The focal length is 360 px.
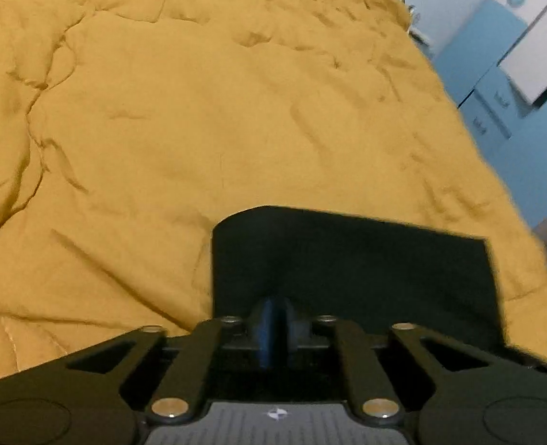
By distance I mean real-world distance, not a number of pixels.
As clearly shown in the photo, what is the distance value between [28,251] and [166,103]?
0.15 meters

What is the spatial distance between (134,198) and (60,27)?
213 millimetres

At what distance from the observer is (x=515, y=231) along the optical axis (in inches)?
16.22

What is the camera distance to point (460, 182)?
16.22 inches

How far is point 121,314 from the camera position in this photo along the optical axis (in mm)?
156

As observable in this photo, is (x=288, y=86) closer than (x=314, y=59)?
Yes

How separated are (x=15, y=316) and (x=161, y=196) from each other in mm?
110

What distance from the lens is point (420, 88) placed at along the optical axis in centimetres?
61.5

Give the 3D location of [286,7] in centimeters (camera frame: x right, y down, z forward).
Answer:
(2.2, -35.9, 51.8)

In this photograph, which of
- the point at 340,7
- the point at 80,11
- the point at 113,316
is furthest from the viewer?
the point at 340,7

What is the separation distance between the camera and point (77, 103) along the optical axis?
215 mm

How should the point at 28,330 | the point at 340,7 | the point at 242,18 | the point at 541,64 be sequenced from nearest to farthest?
the point at 28,330
the point at 242,18
the point at 340,7
the point at 541,64

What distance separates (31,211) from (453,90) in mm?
1979

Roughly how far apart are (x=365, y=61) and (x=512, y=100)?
47.86 inches

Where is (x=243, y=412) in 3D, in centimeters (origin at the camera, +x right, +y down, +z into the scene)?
(-0.6, 3.6, 6.0)

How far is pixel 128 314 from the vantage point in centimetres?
15.7

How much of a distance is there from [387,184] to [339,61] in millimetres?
239

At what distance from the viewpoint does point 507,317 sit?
0.939 ft

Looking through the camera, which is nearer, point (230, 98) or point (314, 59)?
point (230, 98)

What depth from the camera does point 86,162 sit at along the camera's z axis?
193 millimetres

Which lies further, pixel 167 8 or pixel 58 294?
pixel 167 8

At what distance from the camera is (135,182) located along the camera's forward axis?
202 mm

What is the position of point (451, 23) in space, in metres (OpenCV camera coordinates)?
(1.018, -1.130, 1.614)
